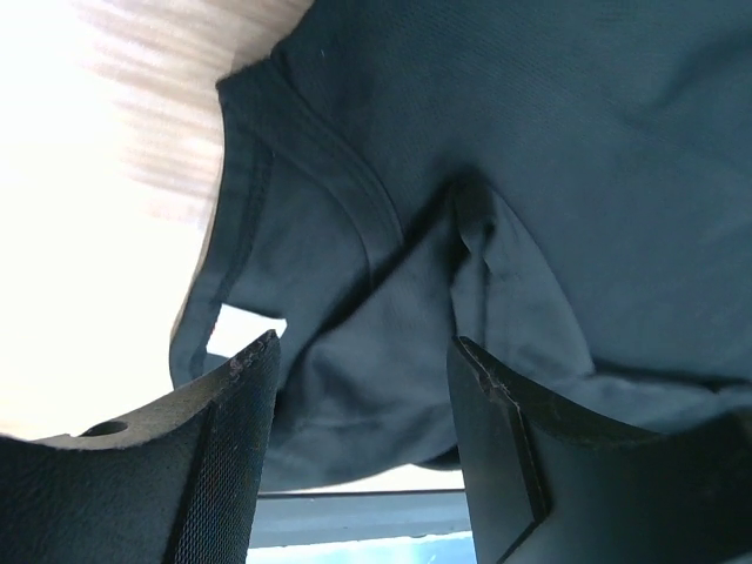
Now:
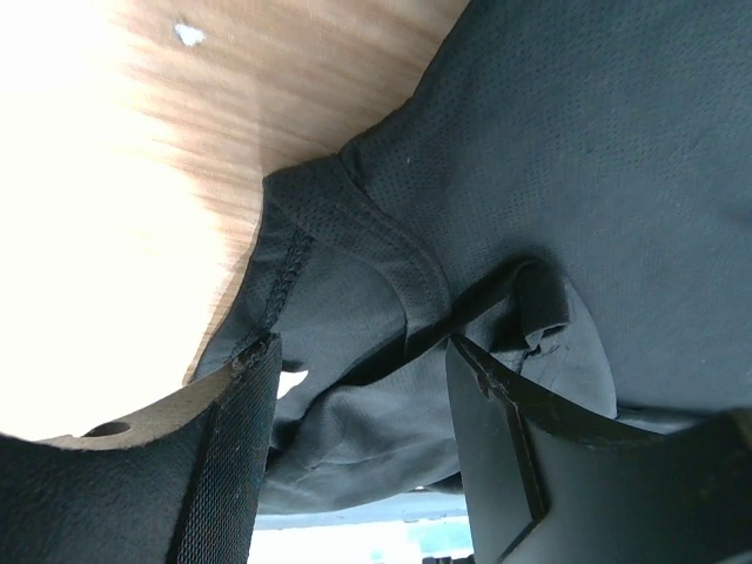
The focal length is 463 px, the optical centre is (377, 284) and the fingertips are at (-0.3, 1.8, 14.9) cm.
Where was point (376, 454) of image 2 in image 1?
[362, 416]
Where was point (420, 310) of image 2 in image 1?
[375, 238]
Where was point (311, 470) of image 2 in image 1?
[299, 431]
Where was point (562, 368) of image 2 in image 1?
[524, 308]
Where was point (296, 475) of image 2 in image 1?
[284, 437]
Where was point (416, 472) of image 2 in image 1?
[407, 442]
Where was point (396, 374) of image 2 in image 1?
[365, 311]
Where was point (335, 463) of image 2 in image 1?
[322, 424]
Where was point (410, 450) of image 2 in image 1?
[398, 420]
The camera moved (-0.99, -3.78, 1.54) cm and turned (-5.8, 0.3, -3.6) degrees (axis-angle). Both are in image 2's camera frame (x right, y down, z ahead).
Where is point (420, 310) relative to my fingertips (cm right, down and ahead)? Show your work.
In image 1: (375, 238)
Lens distortion: small
Corrected for the turn = (375, 238) rotated by (5.8, -0.3, 3.6) degrees = (377, 190)
Shift in y = 190 − 310 = -120 px
Pixels from centre = 190 − 284 = -94 px
Depth = (focal length × move down − pixels from centre × move ahead) ÷ shift = (463 × (-3.78) − (-94) × 1.54) ÷ (-120) = (-1750.14 − (-144.76)) ÷ (-120) = -1605.38 ÷ (-120) = 13.4 cm
Right of the camera = (x − centre x) × depth ÷ focal length = (420 − 377) × 13.4 ÷ 463 = 1.2 cm
Down from the camera = (y − centre y) × depth ÷ focal length = (310 − 284) × 13.4 ÷ 463 = 0.8 cm
Offset = (right, down, depth) − fingertips = (1.2, 0.8, 13.4) − (-0.3, 1.8, 14.9) = (1.5, -1.0, -1.5) cm
Between the fingers? no
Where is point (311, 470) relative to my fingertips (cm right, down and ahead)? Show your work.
In image 1: (299, 431)
Lens distortion: small
Corrected for the turn = (299, 431) rotated by (5.8, -0.3, 3.6) degrees = (291, 376)
Shift in y = 376 − 470 = -94 px
Pixels from centre = 376 − 284 = 92 px
Depth = (focal length × move down − pixels from centre × move ahead) ÷ shift = (463 × (-3.78) − 92 × 1.54) ÷ (-94) = (-1750.14 − 141.68) ÷ (-94) = -1891.82 ÷ (-94) = 20.1 cm
Right of the camera = (x − centre x) × depth ÷ focal length = (311 − 377) × 20.1 ÷ 463 = -2.9 cm
Down from the camera = (y − centre y) × depth ÷ focal length = (470 − 284) × 20.1 ÷ 463 = 8.1 cm
Offset = (right, down, depth) − fingertips = (-2.9, 8.1, 20.1) − (-0.3, 1.8, 14.9) = (-2.6, 6.3, 5.2) cm
Between the fingers? no
